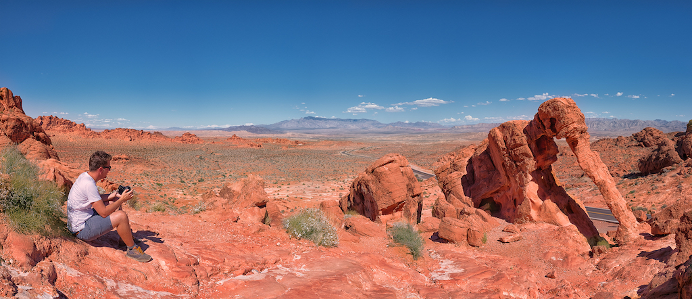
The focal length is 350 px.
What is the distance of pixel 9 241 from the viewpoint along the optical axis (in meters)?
4.07

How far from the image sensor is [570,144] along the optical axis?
41.8ft

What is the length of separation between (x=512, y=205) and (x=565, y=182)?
24.2 m

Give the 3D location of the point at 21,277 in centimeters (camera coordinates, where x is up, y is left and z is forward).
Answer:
(-137, 347, 372)

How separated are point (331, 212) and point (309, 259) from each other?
854 cm

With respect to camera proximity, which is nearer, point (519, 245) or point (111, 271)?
point (111, 271)

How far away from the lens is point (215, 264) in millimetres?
6383

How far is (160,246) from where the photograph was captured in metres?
6.26

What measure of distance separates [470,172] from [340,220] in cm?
820

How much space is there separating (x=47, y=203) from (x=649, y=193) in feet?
102

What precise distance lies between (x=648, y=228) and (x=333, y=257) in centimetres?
1041

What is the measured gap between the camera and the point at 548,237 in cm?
1195

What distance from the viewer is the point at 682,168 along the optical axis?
82.4 ft

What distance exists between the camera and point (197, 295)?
516 cm

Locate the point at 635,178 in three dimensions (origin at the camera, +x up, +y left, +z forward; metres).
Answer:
(-2.48, -25.01, 30.06)

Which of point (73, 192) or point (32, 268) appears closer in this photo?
point (32, 268)

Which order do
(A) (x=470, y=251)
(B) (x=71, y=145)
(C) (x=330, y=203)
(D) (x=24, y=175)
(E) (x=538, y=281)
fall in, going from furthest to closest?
1. (B) (x=71, y=145)
2. (C) (x=330, y=203)
3. (A) (x=470, y=251)
4. (E) (x=538, y=281)
5. (D) (x=24, y=175)

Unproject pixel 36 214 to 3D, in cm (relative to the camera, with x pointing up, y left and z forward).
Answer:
(-89, 424, 476)

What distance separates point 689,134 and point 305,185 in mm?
32787

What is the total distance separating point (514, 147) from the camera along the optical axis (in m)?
14.6

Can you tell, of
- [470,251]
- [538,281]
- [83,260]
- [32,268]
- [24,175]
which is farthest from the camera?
[470,251]

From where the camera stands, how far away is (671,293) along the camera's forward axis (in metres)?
5.46
